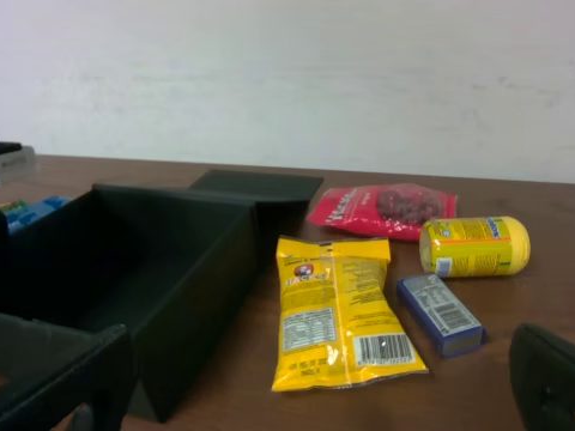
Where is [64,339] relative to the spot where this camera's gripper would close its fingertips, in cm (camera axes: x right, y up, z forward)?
(-14.5, -4.3, 15.6)

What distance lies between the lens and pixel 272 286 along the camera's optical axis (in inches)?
15.38

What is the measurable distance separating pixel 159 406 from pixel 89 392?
20.7 cm

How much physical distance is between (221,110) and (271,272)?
0.383 meters

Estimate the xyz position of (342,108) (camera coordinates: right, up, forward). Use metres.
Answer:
(0.088, 0.171, 0.614)

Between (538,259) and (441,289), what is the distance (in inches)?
5.56

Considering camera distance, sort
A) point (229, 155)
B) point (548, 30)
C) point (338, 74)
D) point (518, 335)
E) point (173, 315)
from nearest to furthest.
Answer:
1. point (518, 335)
2. point (173, 315)
3. point (548, 30)
4. point (338, 74)
5. point (229, 155)

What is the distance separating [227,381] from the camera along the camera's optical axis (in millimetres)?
298

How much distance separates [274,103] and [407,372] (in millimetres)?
492

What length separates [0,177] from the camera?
0.319m

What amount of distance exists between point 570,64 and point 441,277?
36.7cm

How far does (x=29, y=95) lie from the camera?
823mm

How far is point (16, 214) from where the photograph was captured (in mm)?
520

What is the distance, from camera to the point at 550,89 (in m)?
0.503

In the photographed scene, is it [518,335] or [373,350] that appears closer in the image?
[518,335]

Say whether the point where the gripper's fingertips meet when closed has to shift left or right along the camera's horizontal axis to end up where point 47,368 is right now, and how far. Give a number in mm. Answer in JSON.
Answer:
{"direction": "left", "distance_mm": 52}

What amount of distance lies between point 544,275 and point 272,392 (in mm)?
285

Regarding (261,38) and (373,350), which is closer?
(373,350)

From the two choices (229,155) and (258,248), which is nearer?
(258,248)

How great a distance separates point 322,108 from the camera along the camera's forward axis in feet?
2.051

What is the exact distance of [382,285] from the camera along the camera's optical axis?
1.067ft

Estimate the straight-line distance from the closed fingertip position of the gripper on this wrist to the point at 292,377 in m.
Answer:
0.200

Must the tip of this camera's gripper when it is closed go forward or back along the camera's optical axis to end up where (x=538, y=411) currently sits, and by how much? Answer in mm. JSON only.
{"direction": "back", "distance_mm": 18}

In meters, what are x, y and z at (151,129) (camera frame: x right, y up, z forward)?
(-0.257, 0.163, 0.758)

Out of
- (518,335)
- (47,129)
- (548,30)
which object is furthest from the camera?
(47,129)

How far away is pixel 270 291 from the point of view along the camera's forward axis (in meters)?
0.384

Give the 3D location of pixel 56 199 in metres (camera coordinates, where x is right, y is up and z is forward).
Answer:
(-0.311, 0.022, 0.548)
